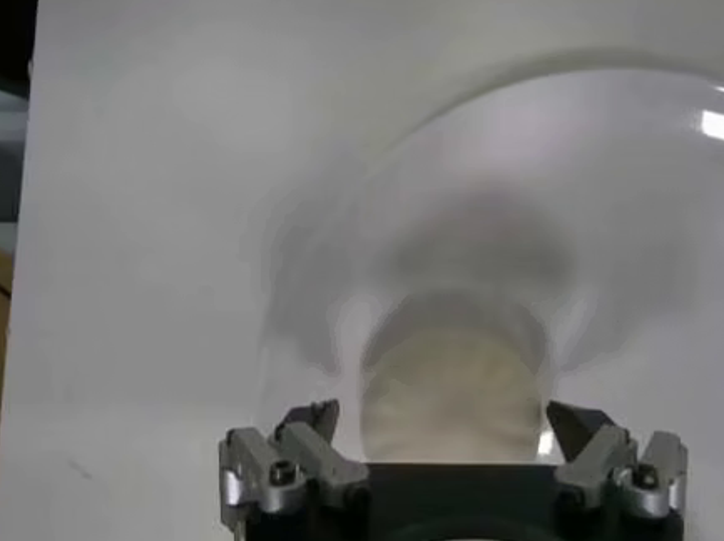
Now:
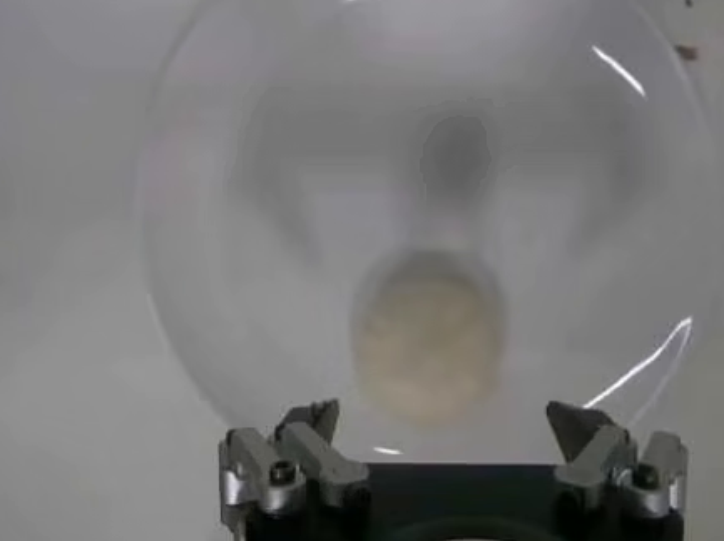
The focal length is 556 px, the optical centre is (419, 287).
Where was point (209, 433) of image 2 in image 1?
out of view
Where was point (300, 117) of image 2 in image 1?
[444, 305]
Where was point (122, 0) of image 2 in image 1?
[250, 172]
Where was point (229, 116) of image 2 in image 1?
[363, 306]
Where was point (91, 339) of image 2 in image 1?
out of view
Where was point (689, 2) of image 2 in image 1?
out of view
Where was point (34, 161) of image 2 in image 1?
[145, 349]
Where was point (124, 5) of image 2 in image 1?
[252, 178]
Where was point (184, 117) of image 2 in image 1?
[313, 311]
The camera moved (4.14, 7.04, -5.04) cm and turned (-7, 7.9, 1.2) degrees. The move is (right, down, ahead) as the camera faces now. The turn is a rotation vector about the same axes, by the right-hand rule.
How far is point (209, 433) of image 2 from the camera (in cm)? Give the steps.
In image 1: out of view, so can't triangulate
Depth by eye ≈ 31.3 cm
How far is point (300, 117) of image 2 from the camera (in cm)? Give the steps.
In image 1: (444, 305)
Lens distortion: small
Without the rotation = (444, 305) rotated by (7, -7.9, -1.2) degrees = (367, 237)
Disparity in y = 237 − 117 = 120 px
Pixels from centre = 237 − 287 = -50 px
Depth = (focal length × move down − pixels from centre × move ahead) ÷ disparity = (556 × 7.04 − (-50) × (-5.04)) ÷ 120 = (3914.24 − 252) ÷ 120 = 3662.24 ÷ 120 = 30.5 cm
